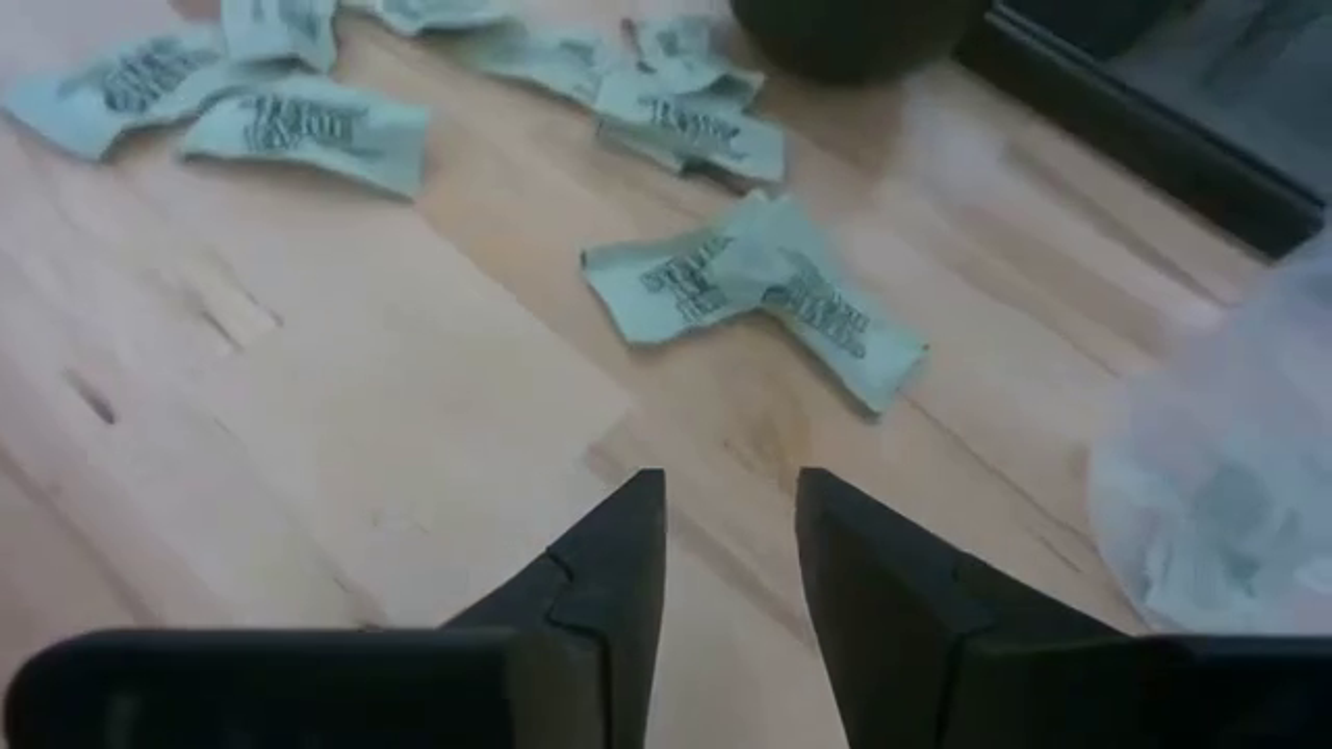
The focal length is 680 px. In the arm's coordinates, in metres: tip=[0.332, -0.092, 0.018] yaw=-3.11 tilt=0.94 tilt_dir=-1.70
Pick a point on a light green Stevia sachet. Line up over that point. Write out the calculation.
Light green Stevia sachet: pixel (298, 38)
Going straight down, the gripper lands at: (677, 566)
Gap right in the image: about -0.114 m
Gap up in the image: about 0.147 m
Image right, in the arm's axes = (cos(yaw), sin(yaw)) = (cos(-3.11), sin(-3.11)) = (-1.000, -0.032)
Image up, in the arm's axes = (-sin(yaw), cos(yaw)) = (0.032, -1.000)
Move = gap right * image right + gap up * image up = -0.114 * (-1.000, -0.032) + 0.147 * (0.032, -1.000) = (0.119, -0.143) m
New position = tip + move = (0.332, -0.092) + (0.119, -0.143) = (0.451, -0.235) m
Distance to move = sqrt(0.119^2 + (-0.143)^2) = 0.186 m
Lined up before the move (within 0.02 m)? 0.186 >= 0.02, so no
